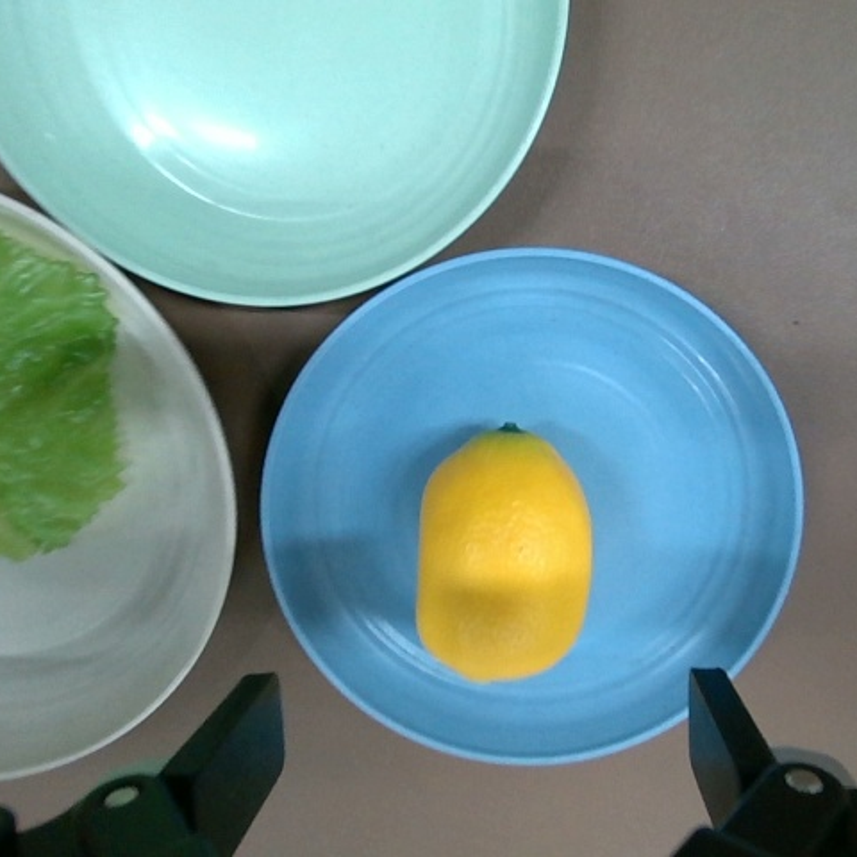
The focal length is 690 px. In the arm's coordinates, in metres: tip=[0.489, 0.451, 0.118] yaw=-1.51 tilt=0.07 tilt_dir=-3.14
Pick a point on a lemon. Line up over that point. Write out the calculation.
Lemon: at (504, 513)
Going straight down, the gripper lands at: (495, 592)
Offset right in the image: about 0.002 m
Offset up in the image: about 0.023 m
Image right, in the arm's axes = (cos(yaw), sin(yaw)) = (cos(-1.51), sin(-1.51)) = (0.061, -0.998)
Image up, in the arm's axes = (-sin(yaw), cos(yaw)) = (0.998, 0.061)
Move = offset right * image right + offset up * image up = 0.002 * (0.061, -0.998) + 0.023 * (0.998, 0.061) = (0.023, -0.001) m
Target = tip + move = (0.489, 0.451) + (0.023, -0.001) = (0.512, 0.450) m
Distance to move = sqrt(0.023^2 + (-0.001)^2) = 0.023 m
Lined up before moving (within 0.02 m)? 0.023 >= 0.02, so no
